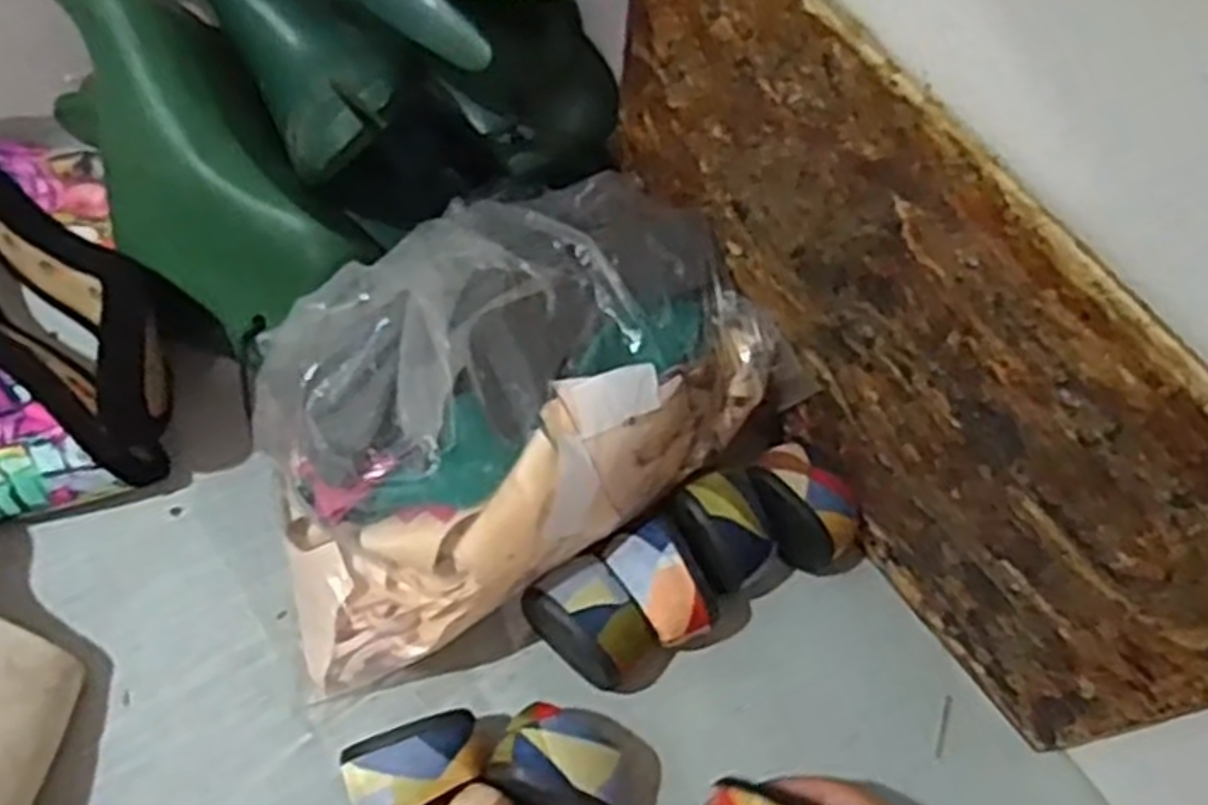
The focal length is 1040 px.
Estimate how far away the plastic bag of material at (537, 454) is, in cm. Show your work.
Opposite edges: (299, 646), (771, 328)
Actual size ≈ 27.6 cm
Size in the image = √((771 − 299)² + (646 − 328)²) = 569 px
Depth = focal length × actual size / size in the image = 1040 × 27.6 / 569 = 50.4 cm
